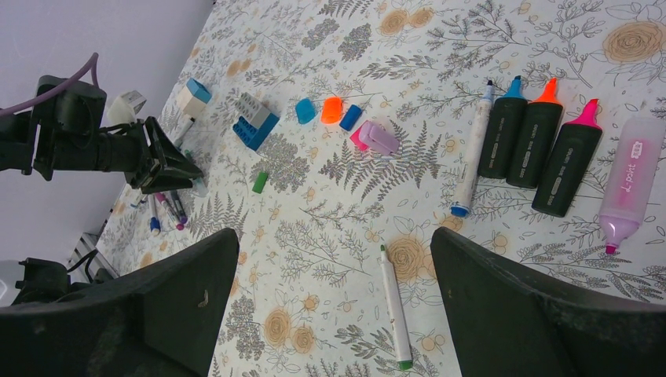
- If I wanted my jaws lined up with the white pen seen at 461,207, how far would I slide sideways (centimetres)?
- Right 11.1cm.
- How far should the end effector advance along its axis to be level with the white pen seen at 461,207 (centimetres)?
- 9.9cm.
